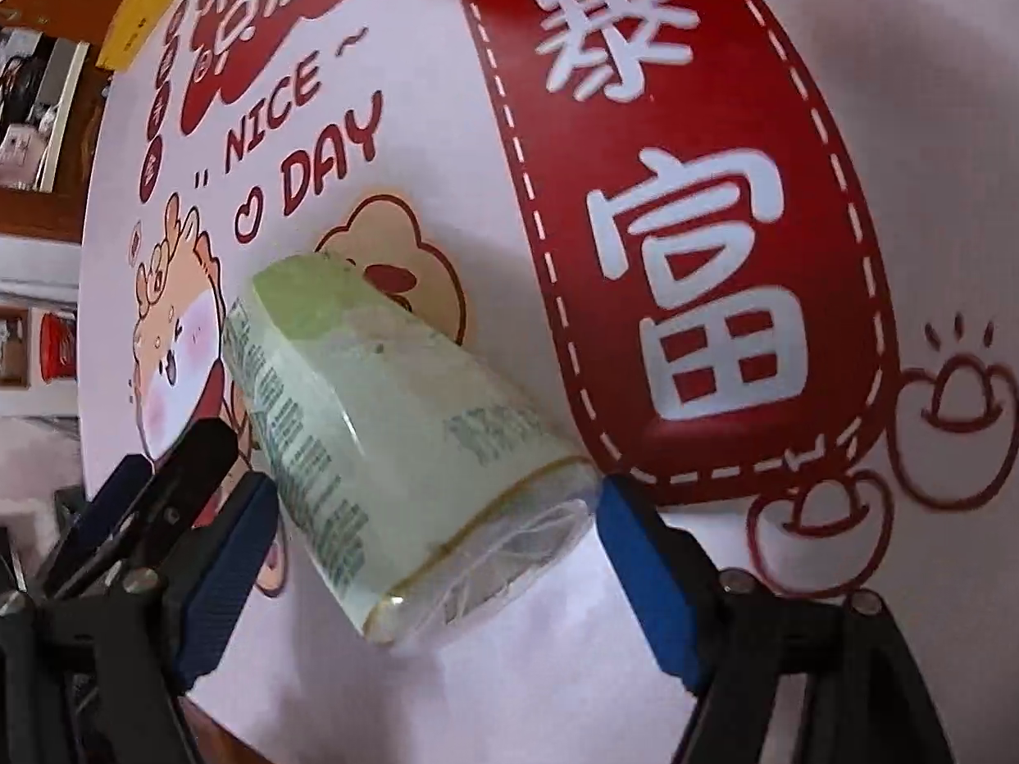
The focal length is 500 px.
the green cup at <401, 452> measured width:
59 mm.
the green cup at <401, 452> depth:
99 mm.
